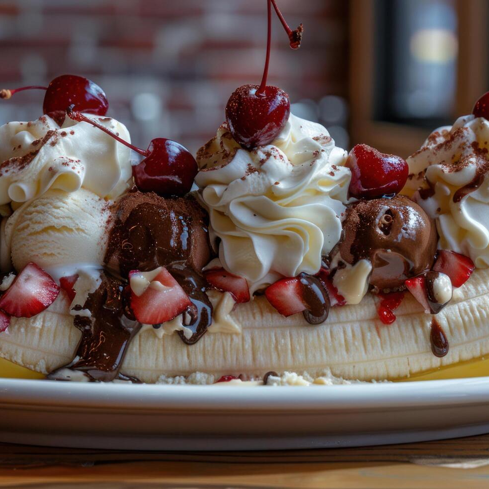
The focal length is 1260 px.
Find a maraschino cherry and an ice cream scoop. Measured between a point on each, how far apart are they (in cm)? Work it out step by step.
Maraschino cherry: at (155, 162), depth ≈ 37.6 cm
Ice cream scoop: at (157, 233), depth ≈ 36.3 cm
Difference across the image ≈ 2.1 cm
Depth difference = 37.6 - 36.3 = 1.3 cm
Distance = √(difference across the image² + depth difference²) = √(2.1² + 1.3²) = 2.5 cm
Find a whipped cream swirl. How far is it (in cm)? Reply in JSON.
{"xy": [273, 201], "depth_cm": 37.2}
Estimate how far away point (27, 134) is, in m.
0.387
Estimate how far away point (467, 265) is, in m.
0.380
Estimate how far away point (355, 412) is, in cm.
33.0
